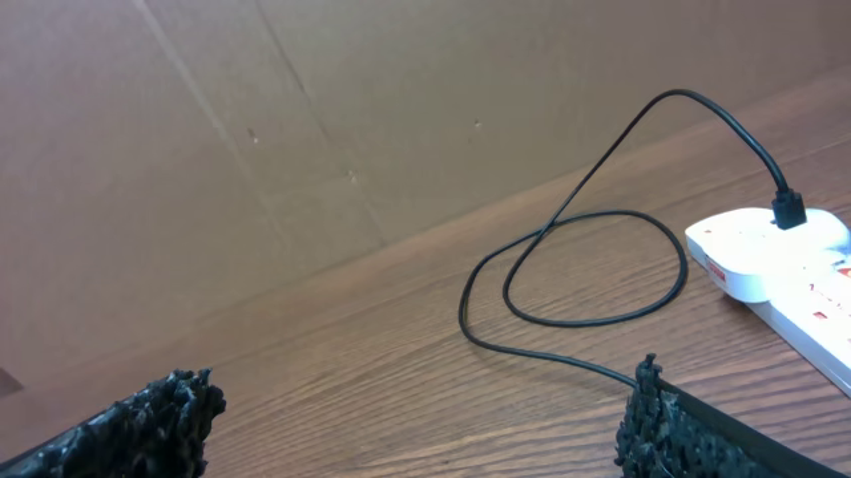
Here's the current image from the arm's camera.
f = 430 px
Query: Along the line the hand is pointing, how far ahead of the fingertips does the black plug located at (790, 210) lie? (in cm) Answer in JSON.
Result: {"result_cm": 16.7}
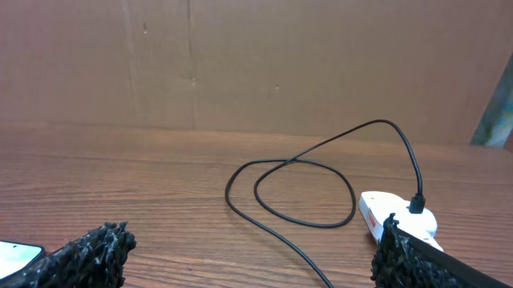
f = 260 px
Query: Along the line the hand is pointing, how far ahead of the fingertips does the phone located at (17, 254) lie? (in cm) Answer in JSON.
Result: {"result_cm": 13.7}
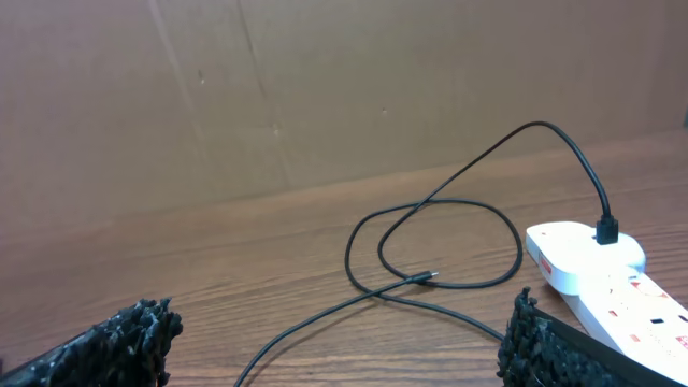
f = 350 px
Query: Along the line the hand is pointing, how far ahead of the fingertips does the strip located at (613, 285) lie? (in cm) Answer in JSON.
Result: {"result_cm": 14.6}
